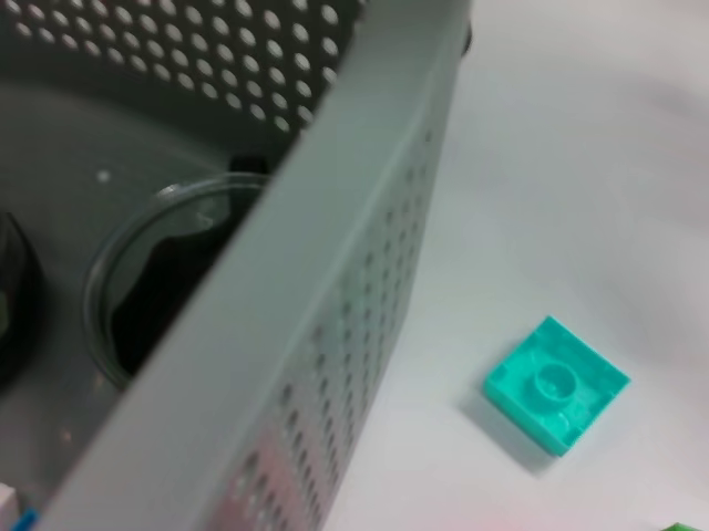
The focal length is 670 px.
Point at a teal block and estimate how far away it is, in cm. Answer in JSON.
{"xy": [555, 384], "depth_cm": 21.0}
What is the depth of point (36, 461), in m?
0.205
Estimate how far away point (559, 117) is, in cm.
27.6
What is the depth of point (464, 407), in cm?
21.4
